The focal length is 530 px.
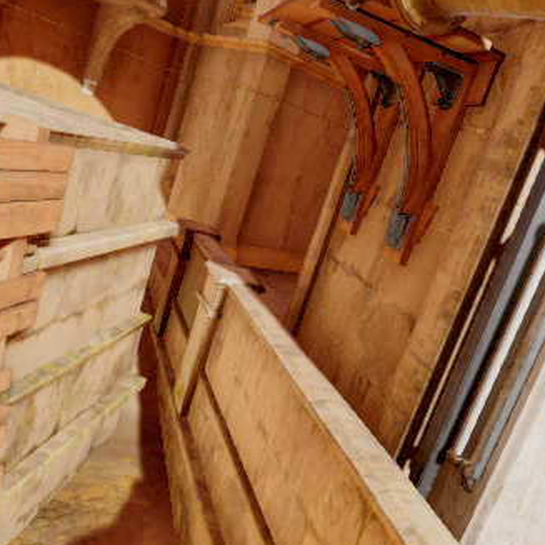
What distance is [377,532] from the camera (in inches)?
113

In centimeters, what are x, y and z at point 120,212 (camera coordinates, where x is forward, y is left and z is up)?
(540, 148, 59)

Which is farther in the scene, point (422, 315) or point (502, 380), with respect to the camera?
point (422, 315)

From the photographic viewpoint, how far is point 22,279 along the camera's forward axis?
143 inches

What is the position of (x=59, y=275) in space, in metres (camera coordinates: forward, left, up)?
(4.68, 1.81, -0.03)

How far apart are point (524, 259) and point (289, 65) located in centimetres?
918

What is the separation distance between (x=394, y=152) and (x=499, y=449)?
2.66 metres

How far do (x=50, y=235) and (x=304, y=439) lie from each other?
254 cm

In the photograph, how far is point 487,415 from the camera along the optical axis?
3.03m

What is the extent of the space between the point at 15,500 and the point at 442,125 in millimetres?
5093

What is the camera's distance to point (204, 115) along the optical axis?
12512 mm

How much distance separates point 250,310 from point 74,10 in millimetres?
9277

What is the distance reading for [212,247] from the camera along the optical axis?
24.9 ft

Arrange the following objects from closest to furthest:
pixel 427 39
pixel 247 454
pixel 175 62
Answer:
pixel 427 39 → pixel 247 454 → pixel 175 62

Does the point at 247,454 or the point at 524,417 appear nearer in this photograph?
the point at 524,417

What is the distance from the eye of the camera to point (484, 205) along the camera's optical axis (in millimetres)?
3139

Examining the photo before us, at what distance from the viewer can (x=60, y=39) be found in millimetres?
11524

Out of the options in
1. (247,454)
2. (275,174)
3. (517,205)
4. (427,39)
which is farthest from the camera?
(275,174)

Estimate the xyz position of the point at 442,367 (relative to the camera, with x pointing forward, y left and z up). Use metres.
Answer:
(3.35, -1.10, -0.61)

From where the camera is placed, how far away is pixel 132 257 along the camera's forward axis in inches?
239

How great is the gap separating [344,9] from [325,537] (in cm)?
337

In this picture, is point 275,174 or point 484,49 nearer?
point 484,49

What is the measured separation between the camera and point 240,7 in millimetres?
12322
